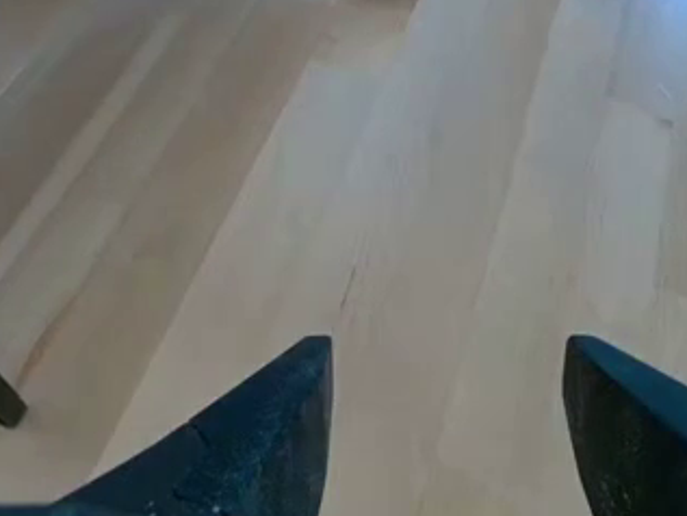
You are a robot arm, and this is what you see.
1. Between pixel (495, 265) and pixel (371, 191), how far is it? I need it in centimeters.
Roughly 8.1 centimeters in a straight line.
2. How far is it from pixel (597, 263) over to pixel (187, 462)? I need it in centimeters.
Best guess: 36.8 centimeters.
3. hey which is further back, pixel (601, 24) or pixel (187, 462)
Pixel (601, 24) is more distant.
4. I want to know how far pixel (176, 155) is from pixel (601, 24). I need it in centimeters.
Around 31.7 centimeters.
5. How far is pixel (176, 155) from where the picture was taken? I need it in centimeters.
Estimated at 39.4 centimeters.
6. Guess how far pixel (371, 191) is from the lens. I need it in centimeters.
40.0 centimeters.
